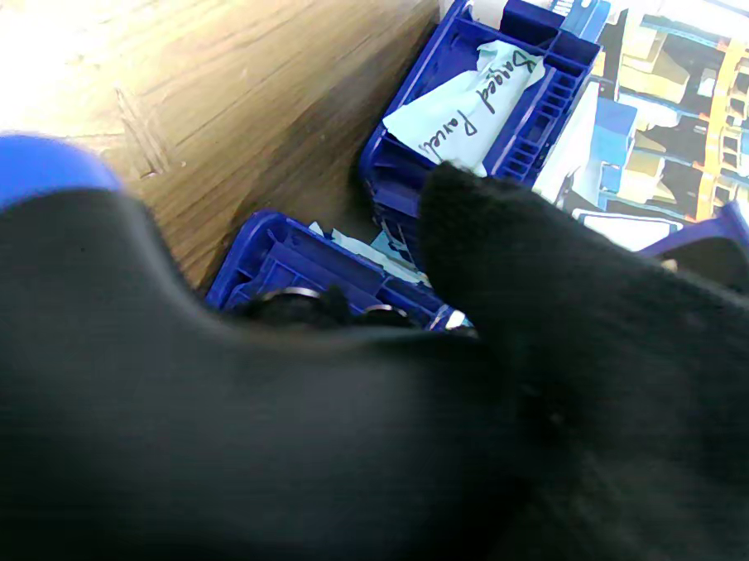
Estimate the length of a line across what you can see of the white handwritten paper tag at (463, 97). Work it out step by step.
Physical span ≈ 12.1 cm
Endpoints: (428, 158), (496, 41)
Span in pixels = √((496 − 428)² + (158 − 41)²) = 135 px
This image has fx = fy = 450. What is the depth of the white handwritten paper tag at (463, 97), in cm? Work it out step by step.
Depth = focal length × physical span ÷ span in pixels = 450 × 12.1 ÷ 135 = 40.3 cm
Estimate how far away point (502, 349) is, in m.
0.064
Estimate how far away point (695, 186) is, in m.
0.704
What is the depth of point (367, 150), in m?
0.393
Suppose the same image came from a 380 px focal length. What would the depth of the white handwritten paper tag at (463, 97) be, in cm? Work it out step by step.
Depth = focal length × physical span ÷ span in pixels = 380 × 12.1 ÷ 135 = 34.1 cm
